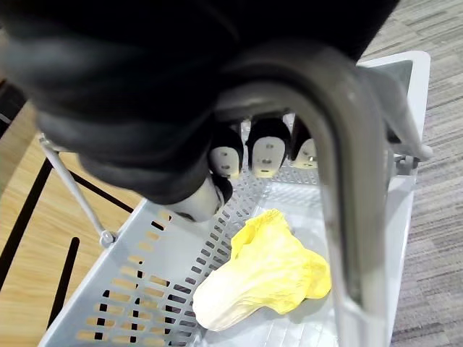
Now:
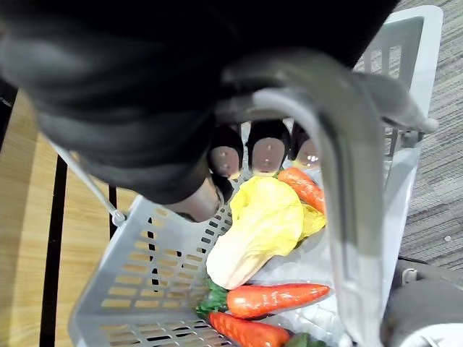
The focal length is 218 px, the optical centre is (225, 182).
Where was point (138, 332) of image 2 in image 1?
out of view
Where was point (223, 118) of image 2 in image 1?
on the gripper
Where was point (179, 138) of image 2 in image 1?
on the gripper
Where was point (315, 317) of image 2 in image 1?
out of view
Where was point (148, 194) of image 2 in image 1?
on the gripper
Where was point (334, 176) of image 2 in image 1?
on the gripper
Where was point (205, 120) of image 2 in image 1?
on the gripper
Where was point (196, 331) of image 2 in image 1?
out of view
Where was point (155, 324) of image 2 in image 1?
out of view
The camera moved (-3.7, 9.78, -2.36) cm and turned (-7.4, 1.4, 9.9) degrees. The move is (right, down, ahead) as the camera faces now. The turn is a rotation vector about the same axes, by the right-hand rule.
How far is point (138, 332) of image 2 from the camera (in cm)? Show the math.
Match in image 1: out of view, so can't triangulate
Estimated depth ~ 23.4 cm
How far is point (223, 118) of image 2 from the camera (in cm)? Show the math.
Match in image 1: it moves with the camera, so can't triangulate
Estimated depth ~ 6.8 cm
